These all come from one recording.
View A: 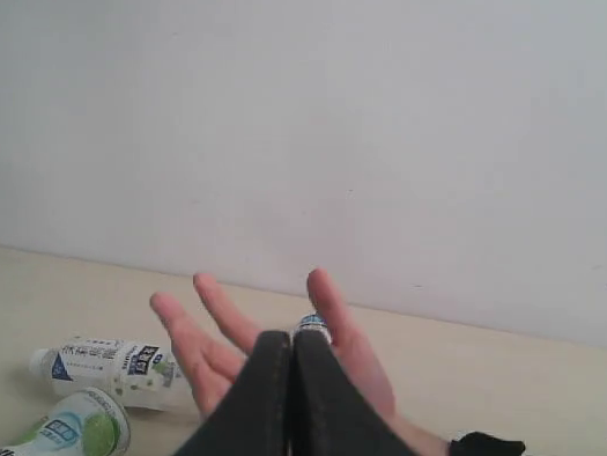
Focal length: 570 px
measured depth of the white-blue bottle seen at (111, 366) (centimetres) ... 56.4
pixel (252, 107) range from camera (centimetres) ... 74.8
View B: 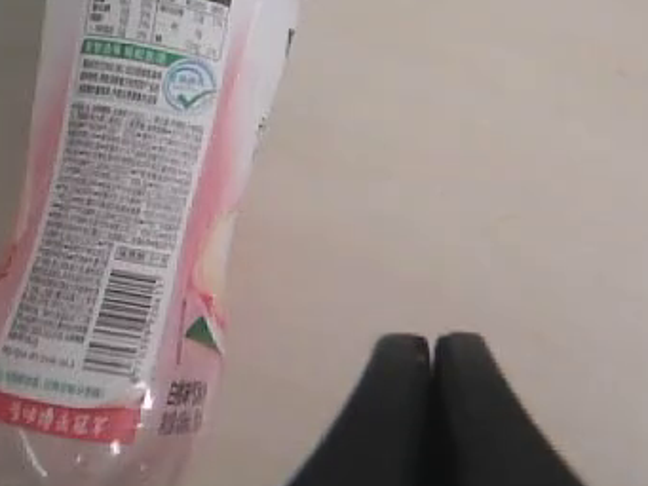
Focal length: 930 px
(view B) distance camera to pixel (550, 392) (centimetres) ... 31.6
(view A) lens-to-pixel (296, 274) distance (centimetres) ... 81.6
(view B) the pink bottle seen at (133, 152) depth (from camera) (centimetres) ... 24.0
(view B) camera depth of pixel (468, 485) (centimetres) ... 8.4
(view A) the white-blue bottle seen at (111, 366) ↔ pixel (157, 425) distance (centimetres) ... 7.3
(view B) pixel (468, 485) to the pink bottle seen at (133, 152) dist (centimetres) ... 17.3
